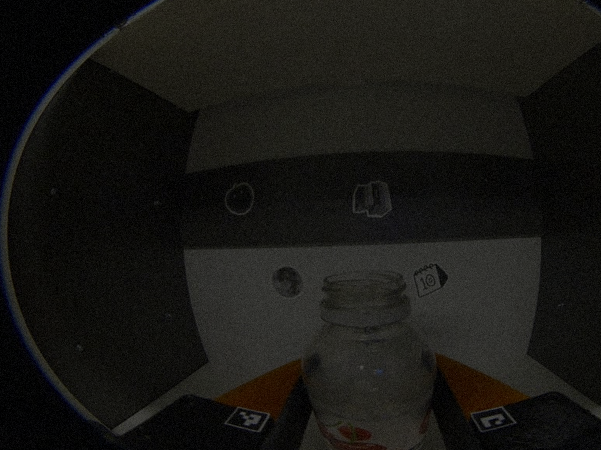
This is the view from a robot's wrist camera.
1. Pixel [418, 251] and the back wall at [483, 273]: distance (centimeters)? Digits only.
8.9
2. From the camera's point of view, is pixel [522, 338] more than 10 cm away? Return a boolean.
true
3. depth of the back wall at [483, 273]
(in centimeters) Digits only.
21.9
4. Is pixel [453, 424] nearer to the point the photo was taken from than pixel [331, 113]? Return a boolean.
true
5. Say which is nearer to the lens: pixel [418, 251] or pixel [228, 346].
pixel [418, 251]
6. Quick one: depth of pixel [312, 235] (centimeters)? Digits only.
27.2
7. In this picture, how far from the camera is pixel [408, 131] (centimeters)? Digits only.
24.8
